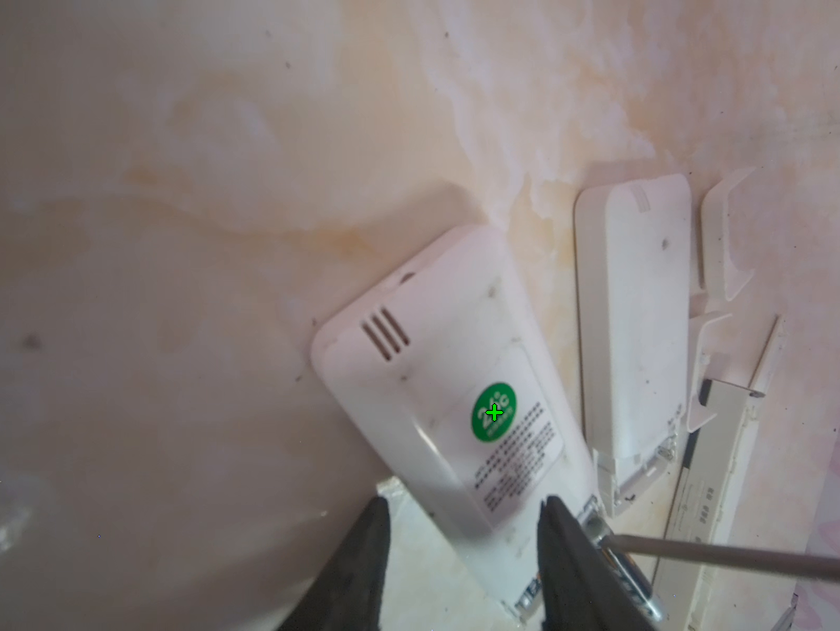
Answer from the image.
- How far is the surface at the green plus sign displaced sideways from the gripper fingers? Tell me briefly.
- For the surface at the green plus sign: 0.9 cm right.
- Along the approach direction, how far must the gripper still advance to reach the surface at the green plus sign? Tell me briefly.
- Something like 0.9 cm.
